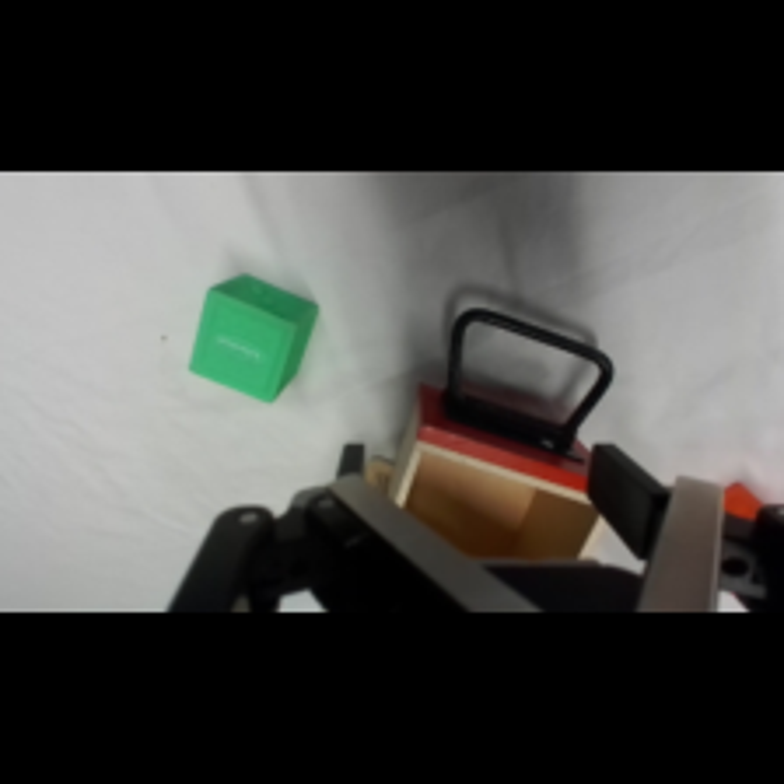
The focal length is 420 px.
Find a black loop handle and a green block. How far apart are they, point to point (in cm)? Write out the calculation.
Black loop handle: pixel (551, 435), depth ~ 26.5 cm
Green block: pixel (253, 337), depth ~ 24.9 cm
Offset in the image plane ~ 19.0 cm
Depth offset = 26.5 - 24.9 = 1.6 cm
Straight-line distance = sqrt(offset in the image plane**2 + depth offset**2) = sqrt(19.0**2 + 1.6**2) = 19.1 cm
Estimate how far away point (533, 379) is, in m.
0.292
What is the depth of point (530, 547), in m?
0.305
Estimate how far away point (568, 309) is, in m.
0.273
